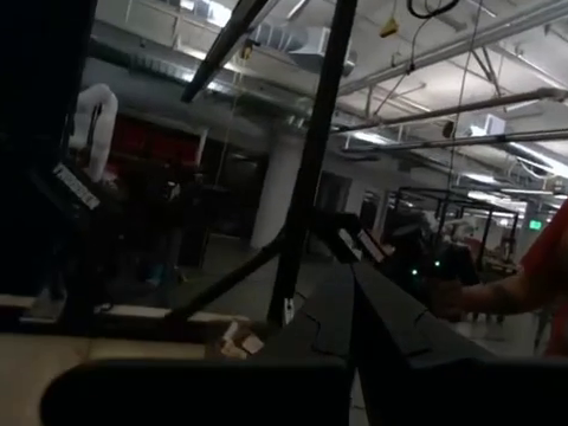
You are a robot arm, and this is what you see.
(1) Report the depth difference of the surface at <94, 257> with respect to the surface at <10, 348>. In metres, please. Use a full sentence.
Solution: Behind the surface at <10, 348>, at a greater camera distance, sits the surface at <94, 257>, by 0.09 m.
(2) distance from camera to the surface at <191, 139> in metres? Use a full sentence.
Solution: The surface at <191, 139> appears at a camera distance of 4.75 m.
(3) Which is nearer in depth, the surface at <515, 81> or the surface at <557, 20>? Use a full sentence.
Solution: In the depth comparison of the surface at <515, 81> and the surface at <557, 20>, the closer one is the surface at <557, 20>.
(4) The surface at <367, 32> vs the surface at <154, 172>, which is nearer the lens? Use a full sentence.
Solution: Comparing how far the surface at <367, 32> and the surface at <154, 172> are from the camera, the nearer is the surface at <154, 172>.
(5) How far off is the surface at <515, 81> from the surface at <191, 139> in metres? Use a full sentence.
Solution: Measured point to point, the surface at <191, 139> and the surface at <515, 81> are 3.74 m apart.
